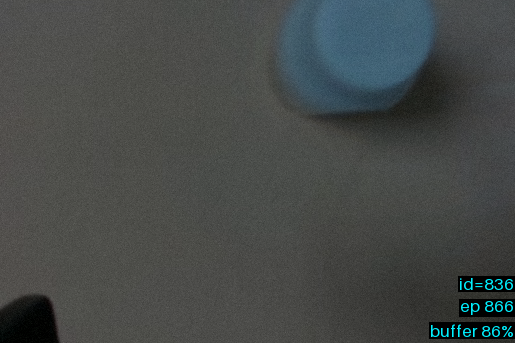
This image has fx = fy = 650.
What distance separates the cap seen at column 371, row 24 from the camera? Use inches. around 7.5 in
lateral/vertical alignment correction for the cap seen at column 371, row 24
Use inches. 0.6 in to the right, then 1.6 in up
